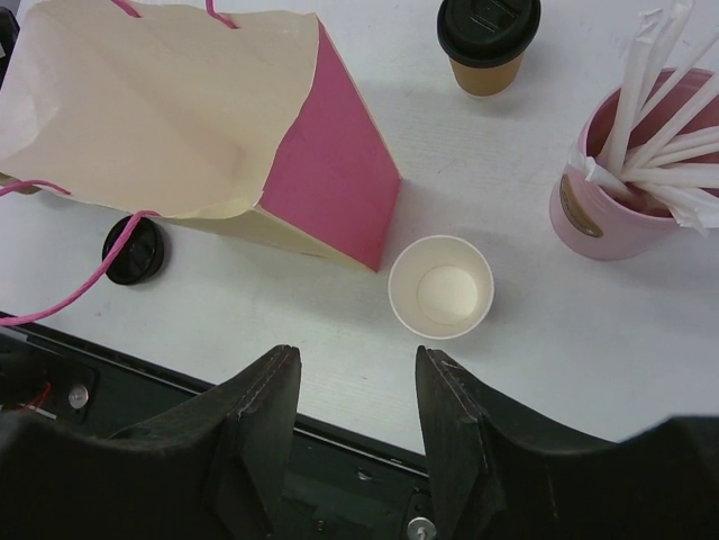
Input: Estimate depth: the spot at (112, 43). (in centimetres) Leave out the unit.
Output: 31.3
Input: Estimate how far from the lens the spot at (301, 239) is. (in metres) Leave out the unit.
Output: 0.315
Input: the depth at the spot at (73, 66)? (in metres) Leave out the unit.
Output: 0.317
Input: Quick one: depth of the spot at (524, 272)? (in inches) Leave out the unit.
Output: 17.3
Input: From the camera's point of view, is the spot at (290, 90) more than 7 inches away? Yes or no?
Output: yes
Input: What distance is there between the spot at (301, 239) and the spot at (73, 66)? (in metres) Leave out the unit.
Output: 0.208
